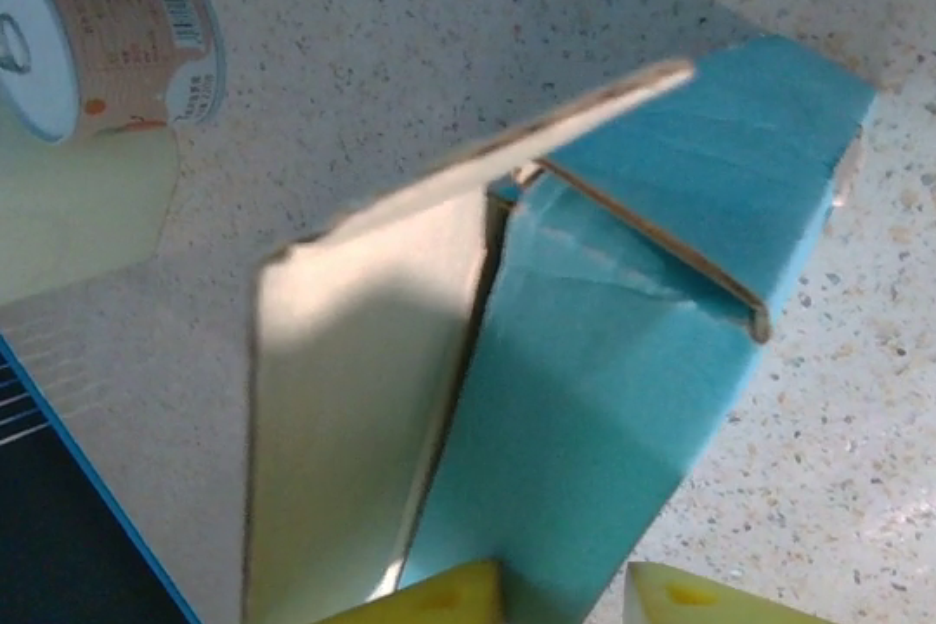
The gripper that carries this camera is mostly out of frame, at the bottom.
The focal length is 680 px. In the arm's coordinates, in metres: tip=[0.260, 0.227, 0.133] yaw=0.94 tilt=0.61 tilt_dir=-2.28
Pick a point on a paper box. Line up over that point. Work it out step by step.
Paper box: pixel (642, 340)
Going straight down, the gripper lands at: (567, 598)
Gap right in the picture ≈ 0.010 m
Gap up in the picture ≈ 0.042 m
Picture right, in the arm's axes = (cos(yaw), sin(yaw)) = (cos(0.94), sin(0.94)) = (0.590, 0.808)
Picture up, in the arm's axes = (-sin(yaw), cos(yaw)) = (-0.808, 0.590)
Move = gap right · picture right + gap up · picture up = 0.010 · (0.590, 0.808) + 0.042 · (-0.808, 0.590) = (-0.028, 0.033) m
Goal = tip + move = (0.260, 0.227) + (-0.028, 0.033) = (0.232, 0.260) m
Length of the move = √((-0.028)² + 0.033²) = 0.043 m
Lined up before the move (within 0.02 m)? 0.043 ≥ 0.02, so no
